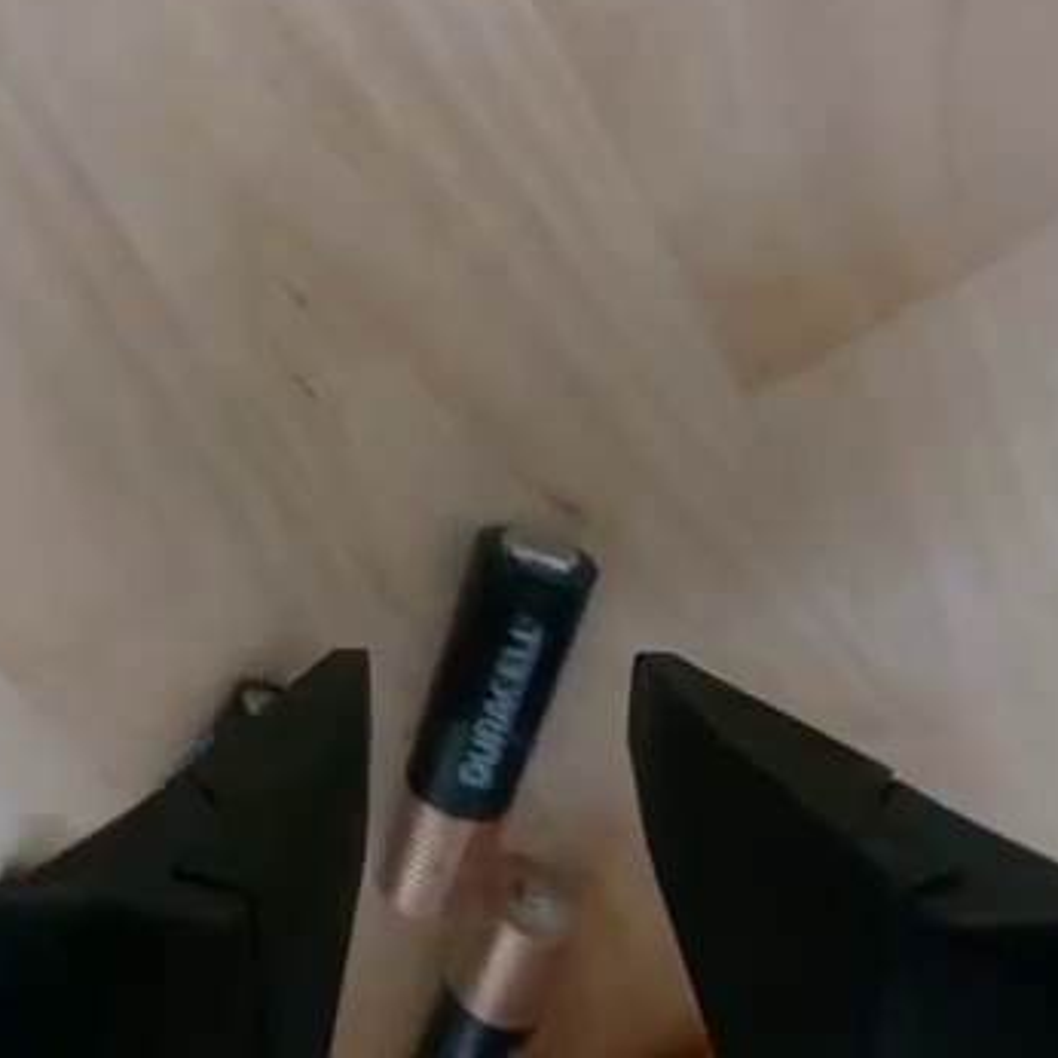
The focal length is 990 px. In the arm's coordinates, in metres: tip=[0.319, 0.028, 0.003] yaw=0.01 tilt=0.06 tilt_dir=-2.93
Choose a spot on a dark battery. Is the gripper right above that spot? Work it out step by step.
Dark battery: pixel (490, 710)
Where the gripper would land: (512, 677)
Error right in the image: about -0.003 m
Error up in the image: about -0.004 m
Image right, in the arm's axes = (cos(yaw), sin(yaw)) = (cos(0.01), sin(0.01)) = (1.000, 0.010)
Image up, in the arm's axes = (-sin(yaw), cos(yaw)) = (-0.010, 1.000)
Move = error right * image right + error up * image up = -0.003 * (1.000, 0.010) + (-0.004) * (-0.010, 1.000) = (-0.003, -0.004) m
Target = tip + move = (0.319, 0.028) + (-0.003, -0.004) = (0.316, 0.024) m
Length of the move = sqrt((-0.003)^2 + (-0.004)^2) = 0.005 m
Lined up (within 0.02 m)? 0.005 < 0.02, so yes
